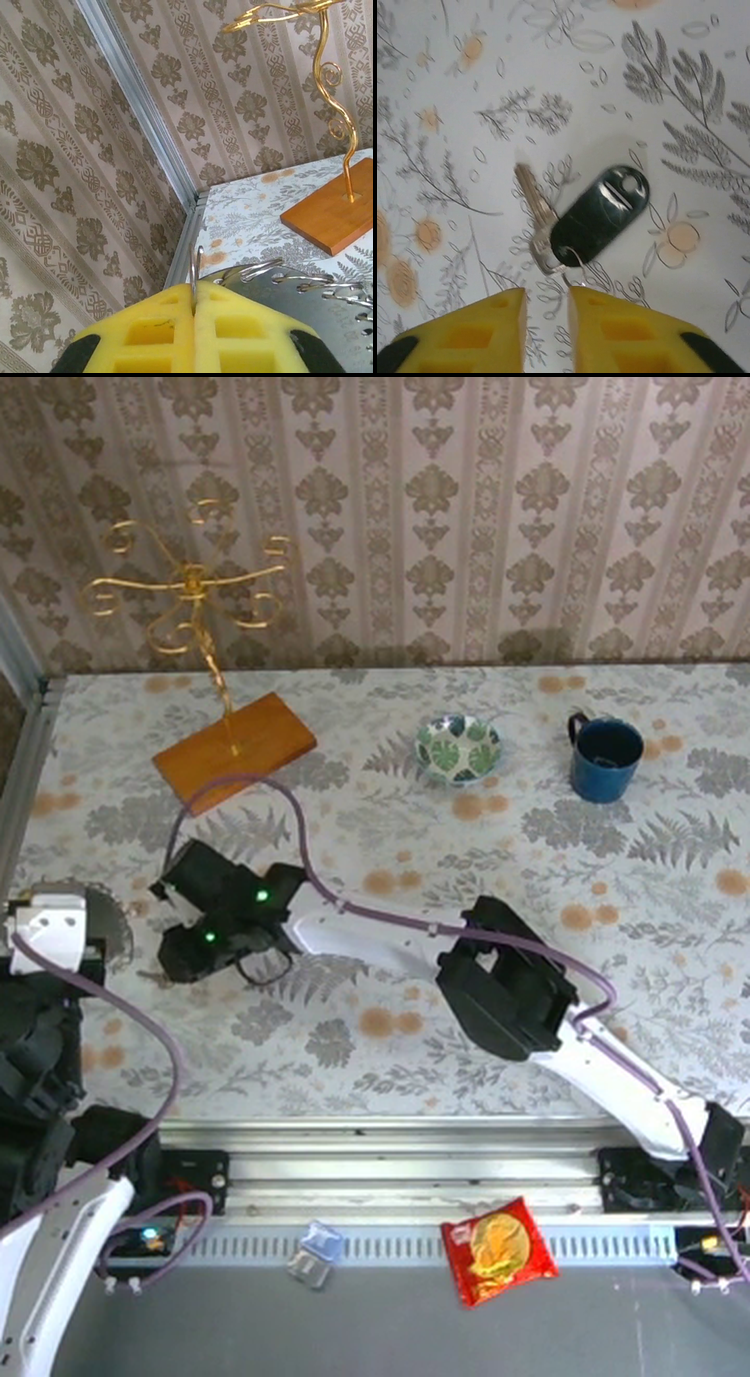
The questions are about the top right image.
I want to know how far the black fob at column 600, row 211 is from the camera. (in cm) about 12.1 cm
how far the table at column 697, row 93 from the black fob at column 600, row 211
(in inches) about 2.2 in
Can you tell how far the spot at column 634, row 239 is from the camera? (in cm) about 11.9 cm
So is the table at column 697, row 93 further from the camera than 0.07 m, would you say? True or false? true
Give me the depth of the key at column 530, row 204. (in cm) about 13.8 cm
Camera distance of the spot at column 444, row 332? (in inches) about 2.5 in
